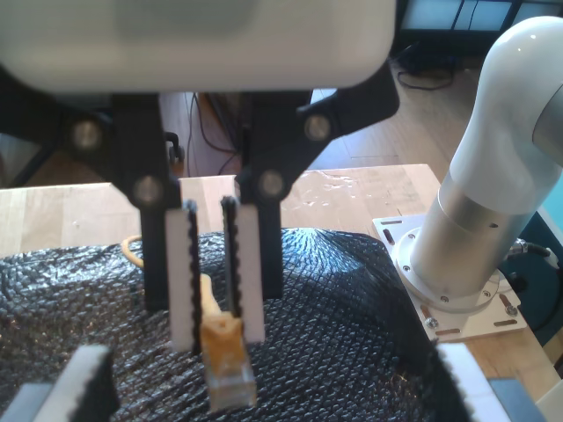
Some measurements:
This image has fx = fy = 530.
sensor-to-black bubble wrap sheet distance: 477 mm.
